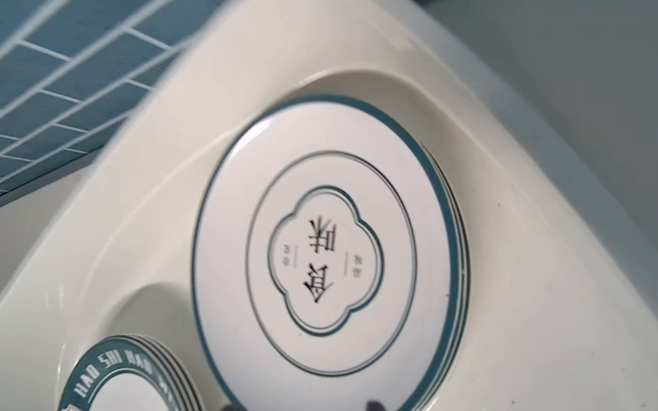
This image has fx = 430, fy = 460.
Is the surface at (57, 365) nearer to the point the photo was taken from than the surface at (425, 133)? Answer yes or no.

no

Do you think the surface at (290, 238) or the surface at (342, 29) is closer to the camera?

the surface at (342, 29)

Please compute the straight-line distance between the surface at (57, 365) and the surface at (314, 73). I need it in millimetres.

338 mm

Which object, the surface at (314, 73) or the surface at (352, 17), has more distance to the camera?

the surface at (314, 73)

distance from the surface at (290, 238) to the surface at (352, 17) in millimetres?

130 mm

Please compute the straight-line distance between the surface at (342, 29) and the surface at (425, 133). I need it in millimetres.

68 mm

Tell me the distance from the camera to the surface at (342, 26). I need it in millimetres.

221 mm

